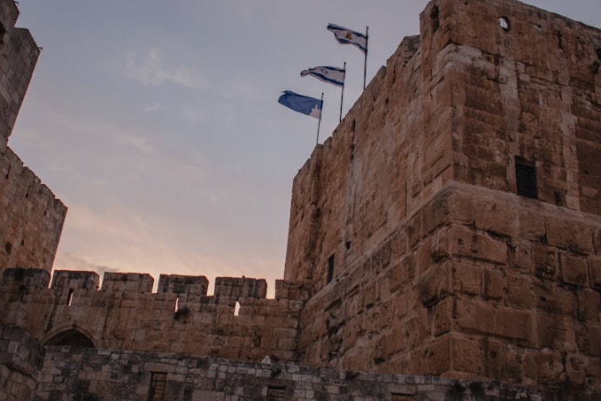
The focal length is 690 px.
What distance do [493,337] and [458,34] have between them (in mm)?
5524

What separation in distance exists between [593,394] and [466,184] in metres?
3.67

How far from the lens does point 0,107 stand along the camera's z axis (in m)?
9.40

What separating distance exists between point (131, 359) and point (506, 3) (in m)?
9.64

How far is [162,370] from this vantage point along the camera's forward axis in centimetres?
926

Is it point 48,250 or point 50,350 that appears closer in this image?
point 50,350

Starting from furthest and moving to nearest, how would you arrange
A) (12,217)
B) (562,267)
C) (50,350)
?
1. (12,217)
2. (562,267)
3. (50,350)

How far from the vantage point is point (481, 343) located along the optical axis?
1027 centimetres

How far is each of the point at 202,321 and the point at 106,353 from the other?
686 cm

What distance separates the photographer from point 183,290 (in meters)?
16.6

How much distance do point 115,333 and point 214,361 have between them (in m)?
7.69

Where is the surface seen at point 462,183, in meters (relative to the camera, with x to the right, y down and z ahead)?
(2.62, -0.28, 11.32)

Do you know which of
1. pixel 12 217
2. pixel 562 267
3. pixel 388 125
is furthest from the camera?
pixel 12 217

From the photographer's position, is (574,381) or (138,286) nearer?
(574,381)

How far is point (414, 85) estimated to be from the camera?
45.2 ft

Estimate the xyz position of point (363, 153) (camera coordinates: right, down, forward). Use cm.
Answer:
(146, -110, 1612)

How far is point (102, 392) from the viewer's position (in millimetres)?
9218

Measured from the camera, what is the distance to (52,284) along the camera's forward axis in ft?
55.1

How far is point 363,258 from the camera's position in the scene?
14143 mm

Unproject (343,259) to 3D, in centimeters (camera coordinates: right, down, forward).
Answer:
(97, 133, 1563)

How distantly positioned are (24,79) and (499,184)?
25.5 feet

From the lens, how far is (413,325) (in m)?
11.3
